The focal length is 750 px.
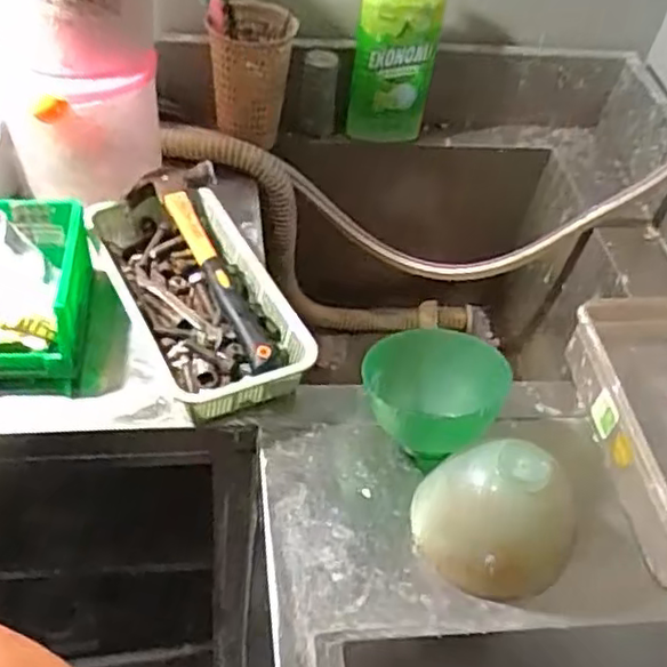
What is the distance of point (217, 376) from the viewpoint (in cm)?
66.6

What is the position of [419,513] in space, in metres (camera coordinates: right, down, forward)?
(0.068, 0.146, 0.593)

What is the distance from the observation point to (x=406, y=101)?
3.041 ft

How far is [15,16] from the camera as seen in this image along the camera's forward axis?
0.693 metres

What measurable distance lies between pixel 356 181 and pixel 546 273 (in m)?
0.288

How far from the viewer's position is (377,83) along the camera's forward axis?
0.914 meters

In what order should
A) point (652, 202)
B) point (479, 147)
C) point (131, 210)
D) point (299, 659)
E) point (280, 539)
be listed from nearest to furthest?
point (299, 659) → point (280, 539) → point (131, 210) → point (652, 202) → point (479, 147)

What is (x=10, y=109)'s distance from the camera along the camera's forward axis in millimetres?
757

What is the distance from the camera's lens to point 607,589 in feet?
1.923

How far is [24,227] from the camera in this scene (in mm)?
722

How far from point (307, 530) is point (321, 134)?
560mm

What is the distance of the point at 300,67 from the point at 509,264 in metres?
0.345

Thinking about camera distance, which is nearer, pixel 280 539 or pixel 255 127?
pixel 280 539

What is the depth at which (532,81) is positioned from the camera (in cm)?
100.3

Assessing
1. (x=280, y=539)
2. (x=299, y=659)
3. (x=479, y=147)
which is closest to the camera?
(x=299, y=659)

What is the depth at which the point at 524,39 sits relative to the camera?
944 mm

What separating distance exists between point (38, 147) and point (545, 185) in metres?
0.608

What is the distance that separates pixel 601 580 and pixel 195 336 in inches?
15.72

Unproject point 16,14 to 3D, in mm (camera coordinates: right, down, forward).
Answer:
(-286, -284, 687)

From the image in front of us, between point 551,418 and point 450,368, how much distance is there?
12.0cm

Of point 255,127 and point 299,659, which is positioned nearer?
point 299,659

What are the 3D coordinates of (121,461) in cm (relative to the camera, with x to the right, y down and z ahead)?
(-19.6, 11.9, 67.2)

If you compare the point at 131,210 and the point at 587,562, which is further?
the point at 131,210
